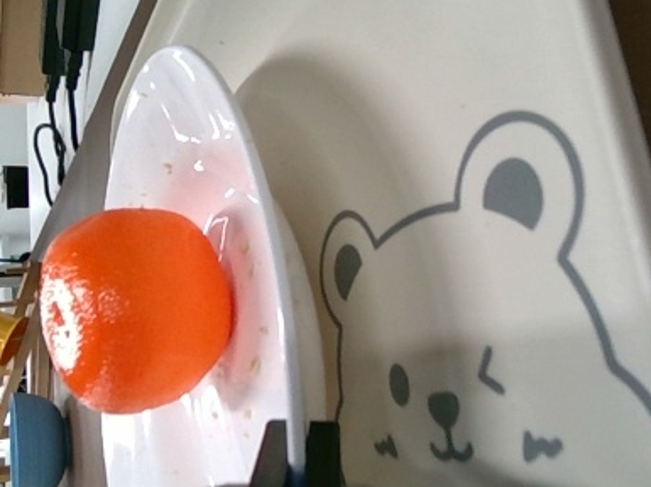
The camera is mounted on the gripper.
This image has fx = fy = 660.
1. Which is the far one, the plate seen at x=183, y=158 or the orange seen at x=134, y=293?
That's the plate.
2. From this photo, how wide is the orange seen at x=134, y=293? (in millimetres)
Approximately 68 mm.
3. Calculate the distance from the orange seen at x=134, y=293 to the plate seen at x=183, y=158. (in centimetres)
Somewhere around 6.2 cm.
